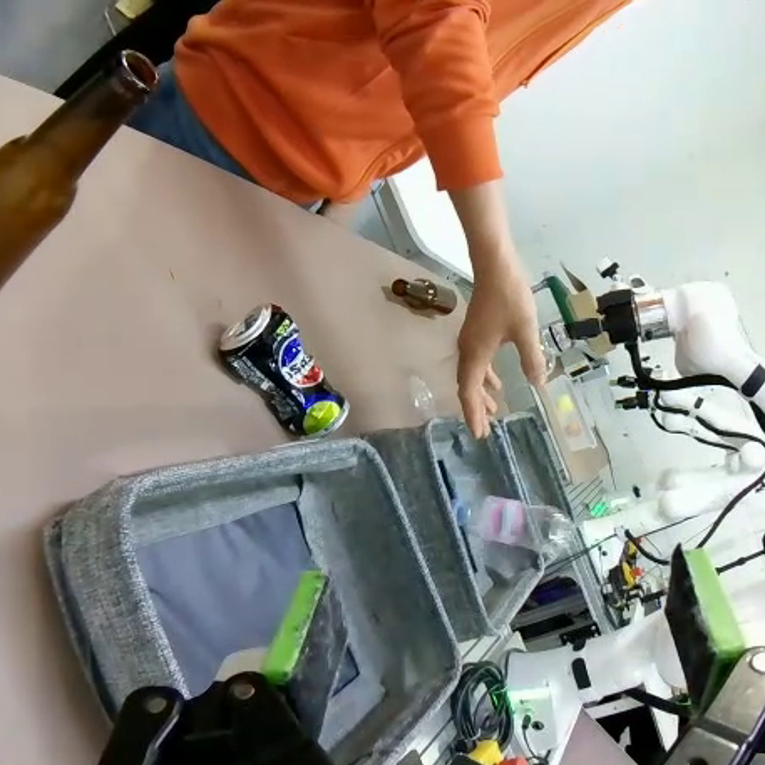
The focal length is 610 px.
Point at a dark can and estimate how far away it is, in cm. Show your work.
Location: (285, 372)
Edges: (258, 393), (314, 356)
Size in pixels = √((314 − 258)² + (393 − 356)²) = 67 px
Physical size ≈ 6.0 cm
Distance = focal length × physical size / size in pixels = 610 × 6.0 / 67 = 54.6 cm
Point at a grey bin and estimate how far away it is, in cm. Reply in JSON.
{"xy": [84, 538], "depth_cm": 27.5}
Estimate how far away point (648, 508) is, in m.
2.18
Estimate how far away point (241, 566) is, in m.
0.43
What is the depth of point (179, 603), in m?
0.36
